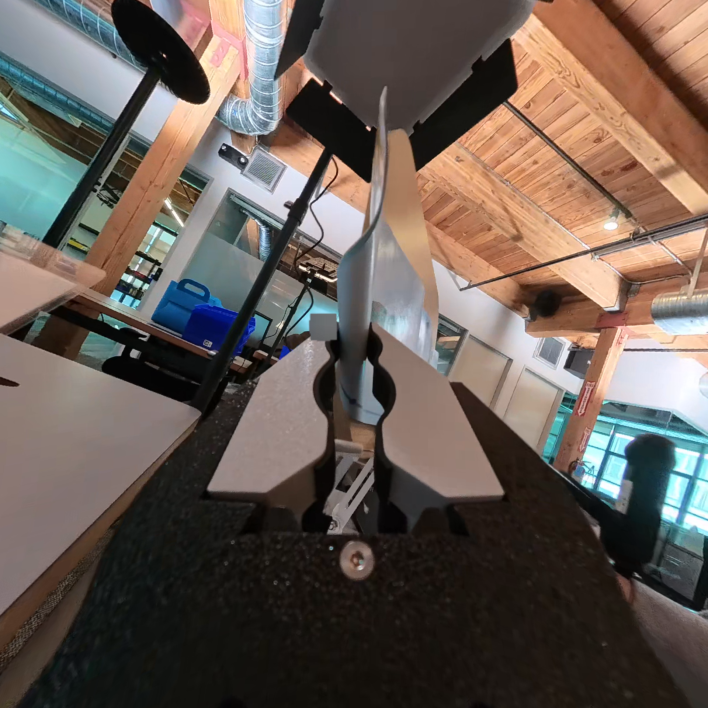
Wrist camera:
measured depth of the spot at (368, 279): 11 cm
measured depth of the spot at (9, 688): 13 cm
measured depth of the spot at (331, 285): 163 cm
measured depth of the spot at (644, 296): 341 cm
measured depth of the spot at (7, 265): 13 cm
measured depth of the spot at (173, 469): 7 cm
